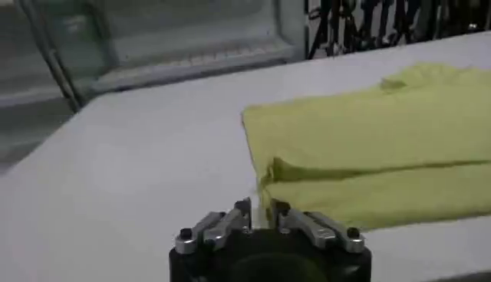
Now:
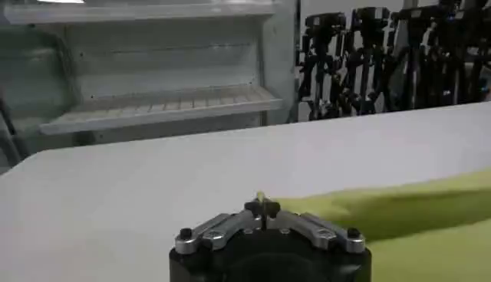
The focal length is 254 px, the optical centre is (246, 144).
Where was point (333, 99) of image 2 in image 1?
[346, 43]
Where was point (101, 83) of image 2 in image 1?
[133, 43]
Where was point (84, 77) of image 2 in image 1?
[117, 39]
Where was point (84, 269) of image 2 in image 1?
[145, 151]
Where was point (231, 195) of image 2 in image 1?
[236, 113]
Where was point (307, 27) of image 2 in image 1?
out of view
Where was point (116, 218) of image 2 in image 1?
[160, 129]
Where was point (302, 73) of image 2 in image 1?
[318, 19]
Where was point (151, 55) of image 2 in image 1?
[174, 13]
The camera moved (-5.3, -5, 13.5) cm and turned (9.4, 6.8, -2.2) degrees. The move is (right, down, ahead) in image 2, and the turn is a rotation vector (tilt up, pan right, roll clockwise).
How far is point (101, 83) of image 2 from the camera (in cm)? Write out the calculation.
Same point in image 1: (133, 43)
Lens distortion: small
Without the rotation = (133, 43) rotated by (-9.4, -6.8, 2.2) degrees = (105, 79)
Shift in x = 105 - 101 = 4 px, too small to triangulate
Depth ≈ 119.8 cm
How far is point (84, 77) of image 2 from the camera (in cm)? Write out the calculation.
Same point in image 1: (117, 39)
Lens distortion: small
Without the rotation = (117, 39) rotated by (-9.4, -6.8, 2.2) degrees = (89, 74)
Shift in x = 89 - 84 = 5 px, too small to triangulate
Depth ≈ 117.4 cm
